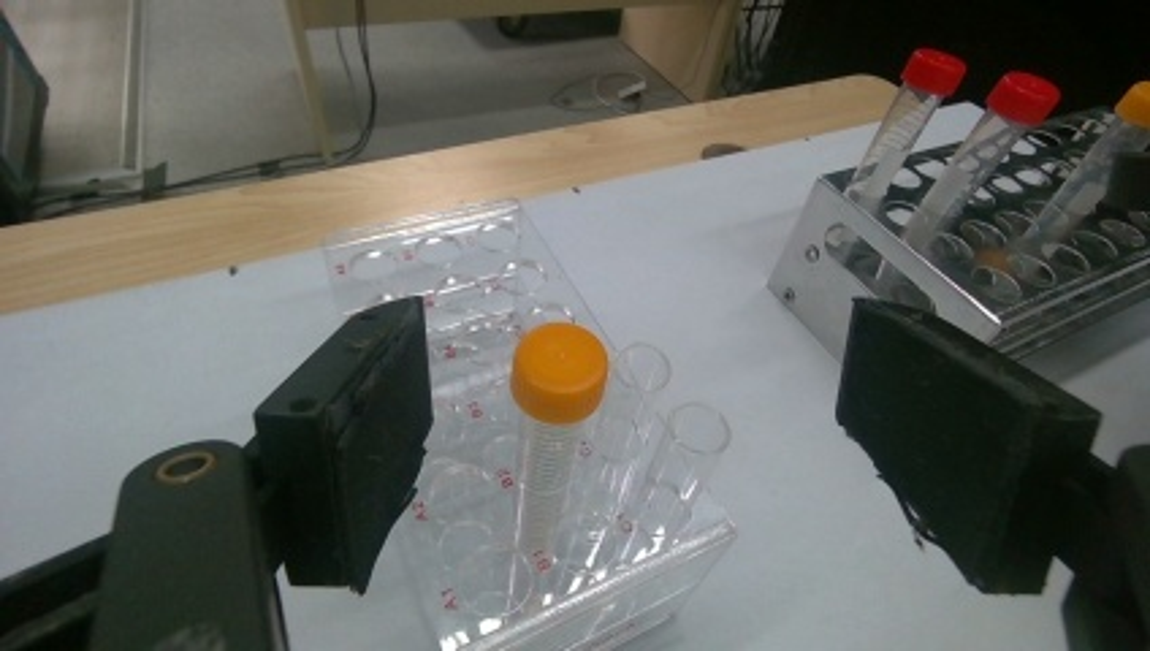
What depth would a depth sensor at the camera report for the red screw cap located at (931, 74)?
23.0 centimeters.
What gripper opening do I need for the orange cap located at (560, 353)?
2.0 centimeters
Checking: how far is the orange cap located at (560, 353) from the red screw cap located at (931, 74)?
My estimate is 20.7 centimeters.
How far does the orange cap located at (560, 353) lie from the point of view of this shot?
Depth: 12.6 centimeters.
